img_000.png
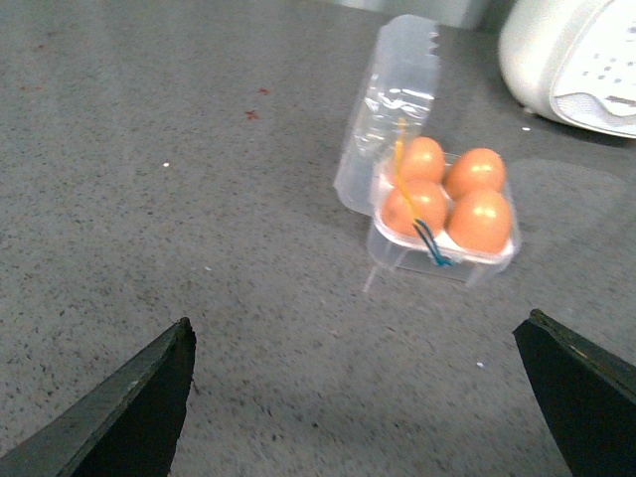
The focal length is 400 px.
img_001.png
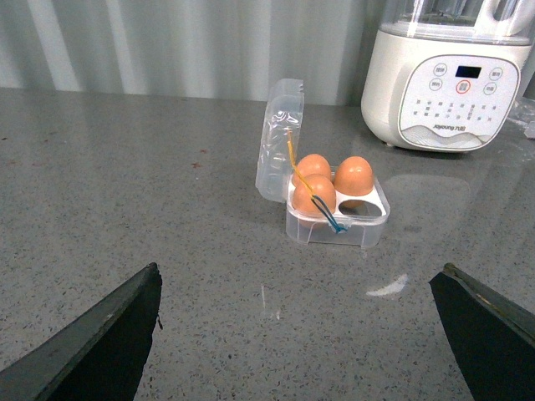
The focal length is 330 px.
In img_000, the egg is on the right.
